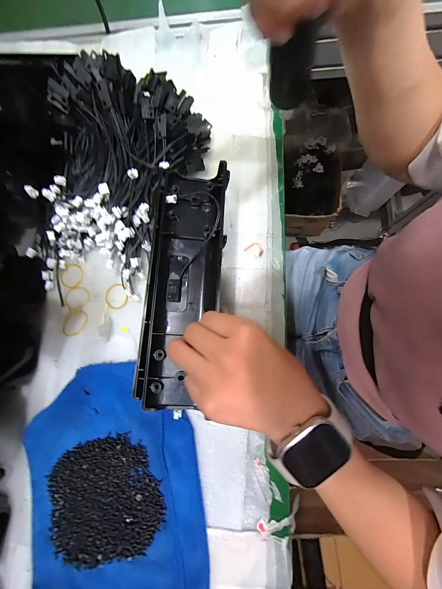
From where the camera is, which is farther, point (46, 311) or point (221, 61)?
point (221, 61)

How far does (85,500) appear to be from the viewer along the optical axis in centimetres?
24.7

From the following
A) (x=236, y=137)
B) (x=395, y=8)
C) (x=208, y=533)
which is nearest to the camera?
(x=395, y=8)

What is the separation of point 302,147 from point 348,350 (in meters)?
0.825

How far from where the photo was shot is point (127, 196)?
274 mm

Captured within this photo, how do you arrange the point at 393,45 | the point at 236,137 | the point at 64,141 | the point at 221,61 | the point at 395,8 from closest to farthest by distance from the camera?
the point at 395,8, the point at 393,45, the point at 64,141, the point at 236,137, the point at 221,61

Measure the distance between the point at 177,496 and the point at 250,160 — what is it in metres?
0.397

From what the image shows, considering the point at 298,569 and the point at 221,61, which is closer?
the point at 221,61

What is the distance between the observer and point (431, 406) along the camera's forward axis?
20.6cm

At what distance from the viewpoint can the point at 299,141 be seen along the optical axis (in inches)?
34.69

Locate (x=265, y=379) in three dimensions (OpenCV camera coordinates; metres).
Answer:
(0.031, 0.060, 0.171)

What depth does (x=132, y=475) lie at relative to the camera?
254mm

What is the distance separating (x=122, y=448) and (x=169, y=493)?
0.067m

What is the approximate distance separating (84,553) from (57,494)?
0.199ft

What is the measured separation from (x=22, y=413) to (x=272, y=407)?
0.955 ft

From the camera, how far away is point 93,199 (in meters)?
0.265

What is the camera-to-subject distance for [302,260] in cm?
49.6

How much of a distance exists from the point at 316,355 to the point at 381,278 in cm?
19.3

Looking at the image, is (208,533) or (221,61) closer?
(208,533)

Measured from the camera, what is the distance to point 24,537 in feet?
0.852

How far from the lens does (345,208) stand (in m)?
1.056

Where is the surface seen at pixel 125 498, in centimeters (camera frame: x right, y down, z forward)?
(-9.7, 20.8, 25.0)

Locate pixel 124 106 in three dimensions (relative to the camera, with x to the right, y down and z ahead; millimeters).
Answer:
(-110, -214, 279)
